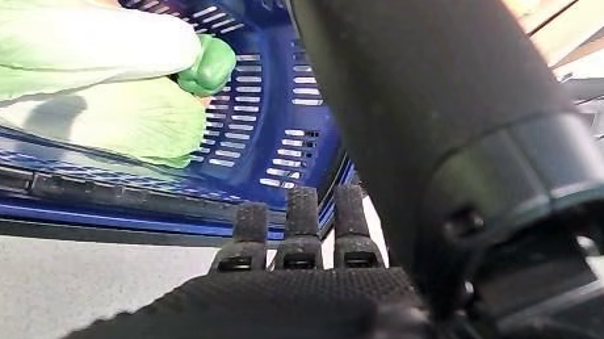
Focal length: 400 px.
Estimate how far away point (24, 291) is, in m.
0.505
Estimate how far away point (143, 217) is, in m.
0.312
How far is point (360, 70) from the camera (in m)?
0.070
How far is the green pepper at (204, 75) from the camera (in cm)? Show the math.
Real size ≈ 8.3 cm
Opposite edges: (193, 95), (223, 41)
Apparent size = √((223 - 193)² + (95 - 41)²) = 62 px
Depth = focal length × real size / apparent size = 400 × 8.3 / 62 = 53.5 cm
